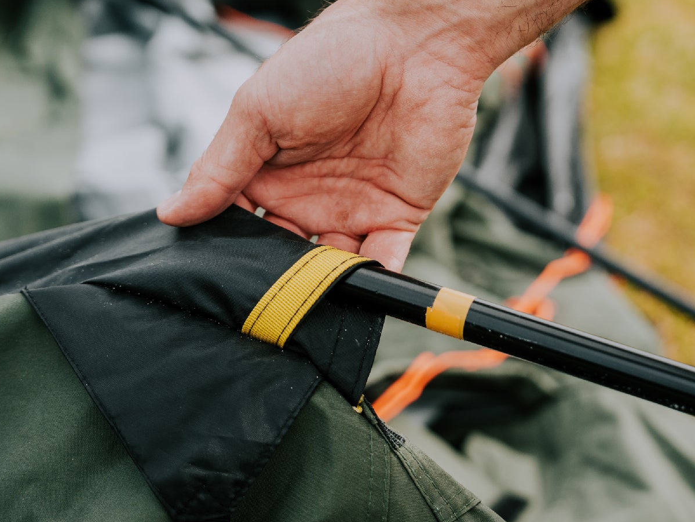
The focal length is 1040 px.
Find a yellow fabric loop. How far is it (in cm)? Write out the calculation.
Location: (297, 293)
Edges: (252, 336), (345, 251)
Span in the image = √((345 - 252)² + (336 - 251)²) = 126 px
True span ≈ 5.5 cm
Distance = focal length × true span / span in the image = 1040 × 5.5 / 126 = 45.4 cm
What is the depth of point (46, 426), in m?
0.444
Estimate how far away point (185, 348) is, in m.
0.450
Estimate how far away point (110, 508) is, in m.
0.433
